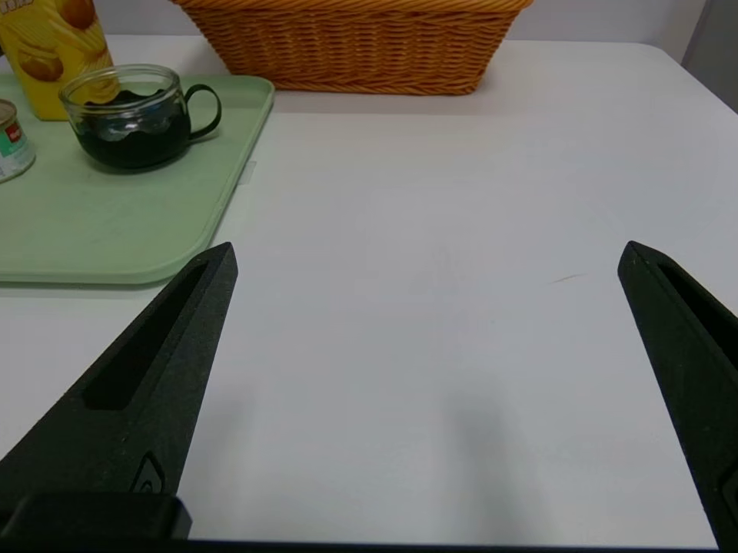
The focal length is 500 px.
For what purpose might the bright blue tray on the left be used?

The tray on the left is light green rather than blue, and it is holding several items.

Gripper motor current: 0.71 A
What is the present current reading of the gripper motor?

0.71 A

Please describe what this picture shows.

A robot gripper is positioned above a white table that holds a woven basket and a green tray with a few items on it.

Tell me whether the orange basket near column 356, row 45 is closer to the camera than the spot at pixel column 312, row 435. Answer in JSON.

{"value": false}

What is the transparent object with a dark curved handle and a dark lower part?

A glass cup

